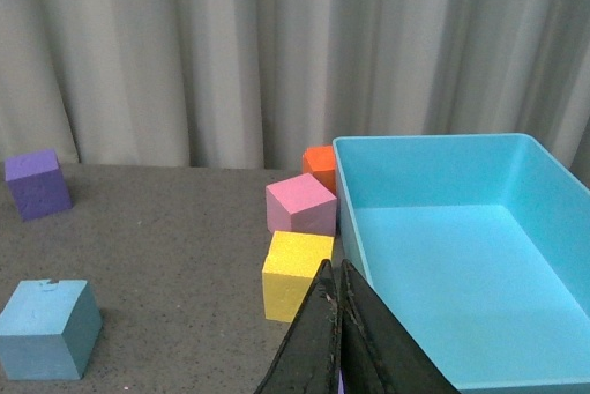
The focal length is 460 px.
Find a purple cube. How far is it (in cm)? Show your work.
Position in the image: (35, 179)
Edges: (26, 153), (46, 214)
Span in the image = √((46 − 26)² + (214 − 153)²) = 64 px
True span ≈ 8.2 cm
Depth = focal length × true span ÷ span in the image = 460 × 8.2 ÷ 64 = 58.9 cm
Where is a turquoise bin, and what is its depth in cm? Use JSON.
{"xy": [520, 283], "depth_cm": 47.6}
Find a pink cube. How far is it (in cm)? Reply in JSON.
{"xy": [301, 206], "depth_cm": 49.0}
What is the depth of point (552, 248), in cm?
49.3
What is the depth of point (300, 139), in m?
0.692
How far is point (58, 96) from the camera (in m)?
0.653
